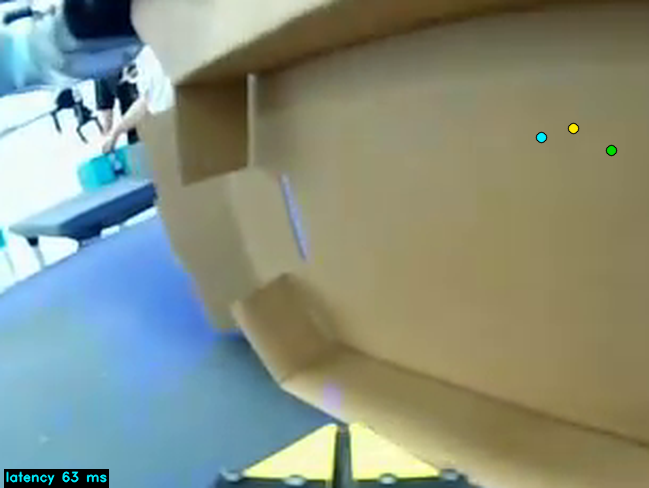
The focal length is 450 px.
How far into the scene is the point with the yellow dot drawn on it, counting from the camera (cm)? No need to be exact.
10 centimeters.
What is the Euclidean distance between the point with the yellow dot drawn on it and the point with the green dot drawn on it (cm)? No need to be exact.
1 centimeter.
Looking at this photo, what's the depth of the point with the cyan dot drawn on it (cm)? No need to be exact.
10 centimeters.
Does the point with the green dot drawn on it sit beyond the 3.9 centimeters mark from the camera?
Yep.
